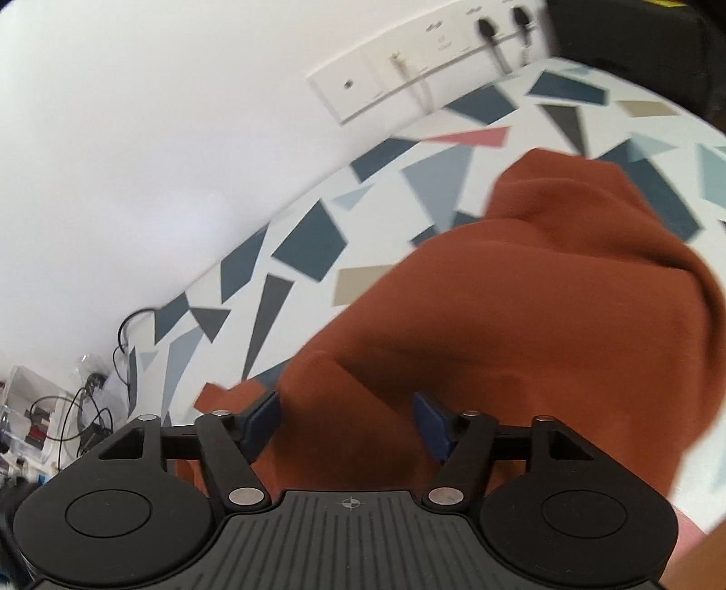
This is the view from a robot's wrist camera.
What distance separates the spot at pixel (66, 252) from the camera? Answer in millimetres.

450 mm

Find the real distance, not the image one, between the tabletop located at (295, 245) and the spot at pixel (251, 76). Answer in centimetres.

25.8 cm

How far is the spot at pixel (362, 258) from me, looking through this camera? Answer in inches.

14.5 in

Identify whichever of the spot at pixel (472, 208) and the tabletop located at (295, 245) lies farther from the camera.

the tabletop located at (295, 245)

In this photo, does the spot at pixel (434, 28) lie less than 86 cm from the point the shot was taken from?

yep

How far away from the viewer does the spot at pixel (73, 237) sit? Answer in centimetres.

43.9 cm

